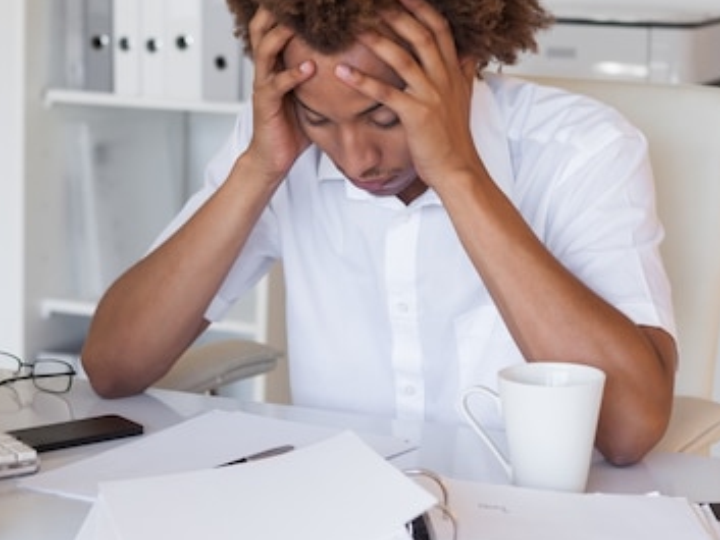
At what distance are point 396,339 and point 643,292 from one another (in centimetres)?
28

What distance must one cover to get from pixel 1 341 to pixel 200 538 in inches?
87.8

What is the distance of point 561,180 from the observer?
1727mm

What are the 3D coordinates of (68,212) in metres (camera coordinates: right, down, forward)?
(-0.51, -0.10, 3.13)

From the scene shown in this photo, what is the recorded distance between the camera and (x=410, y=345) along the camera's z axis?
5.86 ft

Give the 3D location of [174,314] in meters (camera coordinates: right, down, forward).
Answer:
(-0.18, 0.04, 1.78)

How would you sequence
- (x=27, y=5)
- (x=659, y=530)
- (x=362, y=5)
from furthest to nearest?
1. (x=27, y=5)
2. (x=362, y=5)
3. (x=659, y=530)

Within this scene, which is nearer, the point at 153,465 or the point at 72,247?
the point at 153,465

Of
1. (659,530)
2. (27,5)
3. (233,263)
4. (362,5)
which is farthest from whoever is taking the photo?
(27,5)

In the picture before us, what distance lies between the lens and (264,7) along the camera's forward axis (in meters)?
1.58

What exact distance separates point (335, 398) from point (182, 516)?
0.66 meters

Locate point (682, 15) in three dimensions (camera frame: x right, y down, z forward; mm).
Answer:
(529, -418, 2928)

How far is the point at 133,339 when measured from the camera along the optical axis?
1.76 m

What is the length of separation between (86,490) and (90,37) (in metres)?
1.79

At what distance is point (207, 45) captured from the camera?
297 cm

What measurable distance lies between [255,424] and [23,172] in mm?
1532

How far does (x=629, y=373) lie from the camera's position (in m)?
1.55

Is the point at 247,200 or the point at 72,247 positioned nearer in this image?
the point at 247,200

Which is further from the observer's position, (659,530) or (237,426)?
(237,426)

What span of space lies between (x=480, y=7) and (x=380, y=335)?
386 mm

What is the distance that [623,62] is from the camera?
287cm

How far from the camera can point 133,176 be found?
325 centimetres

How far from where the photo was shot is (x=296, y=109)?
5.59 ft
